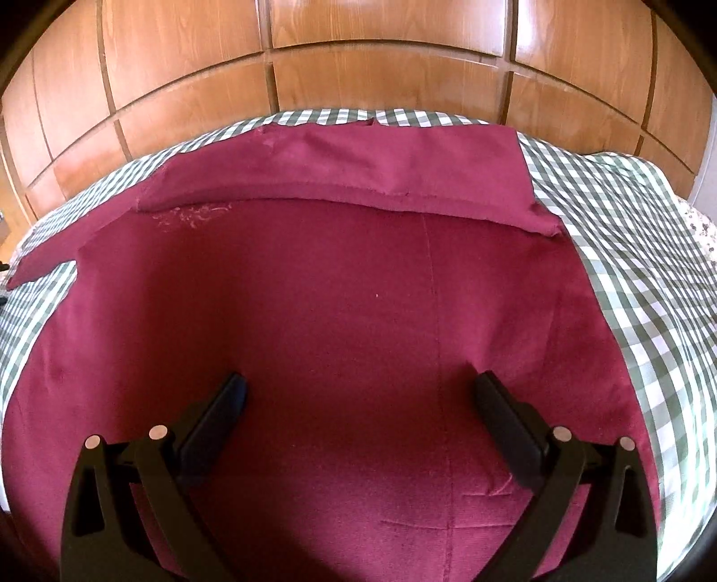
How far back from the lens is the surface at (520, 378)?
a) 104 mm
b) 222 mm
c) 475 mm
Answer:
a
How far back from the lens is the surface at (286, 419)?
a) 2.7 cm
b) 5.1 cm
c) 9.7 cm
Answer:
c
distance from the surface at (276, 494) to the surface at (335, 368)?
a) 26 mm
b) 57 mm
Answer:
b
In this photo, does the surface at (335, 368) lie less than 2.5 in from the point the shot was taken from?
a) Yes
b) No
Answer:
b
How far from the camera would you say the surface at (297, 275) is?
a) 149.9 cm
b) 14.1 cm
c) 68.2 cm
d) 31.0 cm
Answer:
b
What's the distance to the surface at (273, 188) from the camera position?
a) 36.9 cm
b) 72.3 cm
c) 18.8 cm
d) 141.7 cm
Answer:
c
